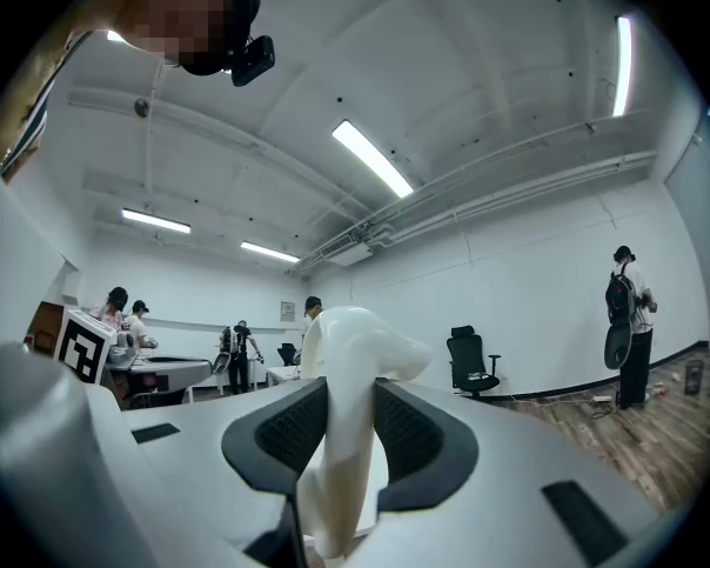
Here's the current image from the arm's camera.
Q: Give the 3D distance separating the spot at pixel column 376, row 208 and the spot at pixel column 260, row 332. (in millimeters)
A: 3817
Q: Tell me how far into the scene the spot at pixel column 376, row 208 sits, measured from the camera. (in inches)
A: 133.2
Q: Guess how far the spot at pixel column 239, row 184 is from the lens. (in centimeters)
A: 226.3
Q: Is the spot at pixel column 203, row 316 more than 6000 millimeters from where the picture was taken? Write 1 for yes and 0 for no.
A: 0
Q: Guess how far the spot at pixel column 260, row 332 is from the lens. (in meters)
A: 3.842
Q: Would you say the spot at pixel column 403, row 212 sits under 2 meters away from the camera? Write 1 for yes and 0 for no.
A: 0
